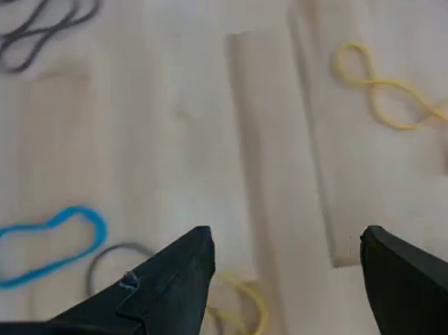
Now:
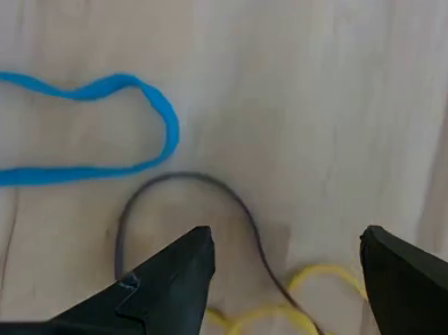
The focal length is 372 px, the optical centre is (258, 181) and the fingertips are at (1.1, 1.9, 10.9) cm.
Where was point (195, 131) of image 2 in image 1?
[115, 223]
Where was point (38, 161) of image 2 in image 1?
[37, 265]
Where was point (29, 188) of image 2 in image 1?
[35, 282]
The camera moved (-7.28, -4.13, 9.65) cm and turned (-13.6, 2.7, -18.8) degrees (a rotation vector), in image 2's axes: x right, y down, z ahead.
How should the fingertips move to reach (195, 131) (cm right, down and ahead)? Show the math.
Match in image 1: (115, 223)
Lens distortion: small
Corrected for the turn = (115, 223) rotated by (13.6, -2.7, 18.8) degrees = (101, 82)
Shift in x = 101 − 195 = -94 px
Pixels from centre = 101 − 258 = -157 px
Depth = (focal length × move right − pixels from centre × move ahead) / shift = (372 × (-7.28) − (-157) × 9.65) / (-94) = (-2708.16 − (-1515.05)) / (-94) = -1193.11 / (-94) = 12.7 cm
Right of the camera = (x − centre x) × depth / focal length = (195 − 258) × 12.7 / 372 = -2.2 cm
Down from the camera = (y − centre y) × depth / focal length = (131 − 181) × 12.7 / 372 = -1.7 cm
From the fingertips = (right, down, depth) − fingertips = (-2.2, -1.7, 12.7) − (1.1, 1.9, 10.9) = (-3.3, -3.6, 1.8) cm
Would closing now pinch that exact spot? no
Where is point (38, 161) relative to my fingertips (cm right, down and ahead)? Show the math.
Match in image 1: (37, 265)
Lens distortion: small
Corrected for the turn = (37, 265) rotated by (13.6, -2.7, 18.8) degrees = (12, 98)
Shift in y = 98 − 161 = -63 px
Pixels from centre = 98 − 181 = -83 px
Depth = (focal length × move down − pixels from centre × move ahead) / shift = (372 × (-4.13) − (-83) × 9.65) / (-63) = (-1536.36 − (-800.95)) / (-63) = -735.41 / (-63) = 11.7 cm
Right of the camera = (x − centre x) × depth / focal length = (38 − 258) × 11.7 / 372 = -6.9 cm
Down from the camera = (y − centre y) × depth / focal length = (161 − 181) × 11.7 / 372 = -0.6 cm
From the fingertips = (right, down, depth) − fingertips = (-6.9, -0.6, 11.7) − (1.1, 1.9, 10.9) = (-8.0, -2.5, 0.8) cm
Would closing now pinch that exact spot? no
